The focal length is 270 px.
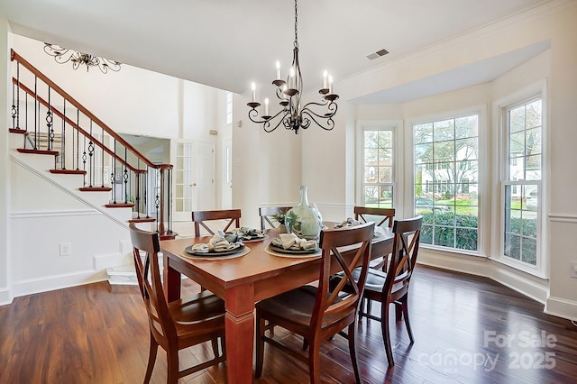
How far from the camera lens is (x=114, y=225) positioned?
3.53 metres

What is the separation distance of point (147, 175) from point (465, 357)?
480 cm

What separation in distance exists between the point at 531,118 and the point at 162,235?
4612 millimetres

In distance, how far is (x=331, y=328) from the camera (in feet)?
4.78

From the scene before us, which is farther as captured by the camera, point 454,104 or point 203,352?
point 454,104

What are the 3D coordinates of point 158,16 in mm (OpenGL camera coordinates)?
(-1193, 1606, -2498)

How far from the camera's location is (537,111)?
112 inches

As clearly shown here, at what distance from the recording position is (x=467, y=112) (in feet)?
11.7

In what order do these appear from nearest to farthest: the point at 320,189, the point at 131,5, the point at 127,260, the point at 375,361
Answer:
the point at 375,361, the point at 131,5, the point at 127,260, the point at 320,189

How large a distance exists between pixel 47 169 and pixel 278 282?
10.8 ft

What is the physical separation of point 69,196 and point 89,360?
2.22 m

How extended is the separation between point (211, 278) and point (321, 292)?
1.72ft

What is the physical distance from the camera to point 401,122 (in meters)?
4.17

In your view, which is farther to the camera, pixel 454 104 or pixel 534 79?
pixel 454 104

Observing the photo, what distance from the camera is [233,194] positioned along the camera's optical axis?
468 cm

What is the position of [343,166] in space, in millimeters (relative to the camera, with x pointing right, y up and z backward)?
(815, 384, -4078)

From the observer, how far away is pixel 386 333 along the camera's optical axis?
1.75 metres

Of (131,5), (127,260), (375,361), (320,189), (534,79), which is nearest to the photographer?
(375,361)

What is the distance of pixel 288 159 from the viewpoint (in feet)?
14.9

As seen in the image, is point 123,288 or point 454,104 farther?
point 454,104

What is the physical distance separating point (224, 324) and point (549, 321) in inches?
106

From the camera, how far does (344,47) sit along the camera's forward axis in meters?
3.09

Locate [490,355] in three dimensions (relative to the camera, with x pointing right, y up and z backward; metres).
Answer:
(1.37, -1.11, -1.85)
